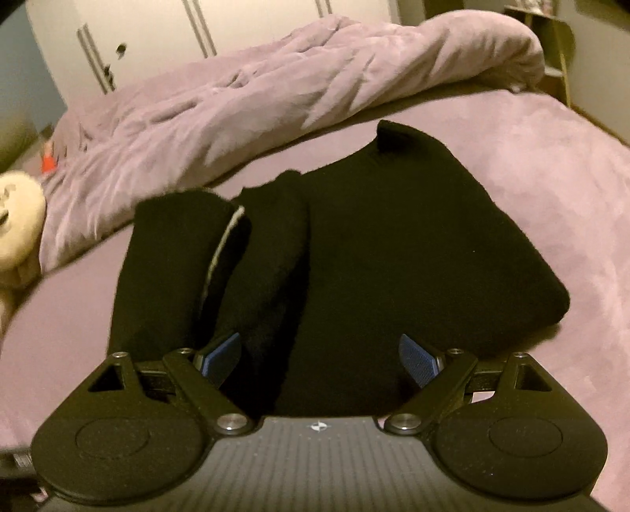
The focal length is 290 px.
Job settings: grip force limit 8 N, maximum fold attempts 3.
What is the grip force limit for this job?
8 N
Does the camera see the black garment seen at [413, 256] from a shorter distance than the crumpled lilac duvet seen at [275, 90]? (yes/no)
Yes
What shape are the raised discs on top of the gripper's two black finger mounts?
Round
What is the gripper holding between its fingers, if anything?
Nothing
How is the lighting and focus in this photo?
The lighting is rather dim and the picture looks a little soft.
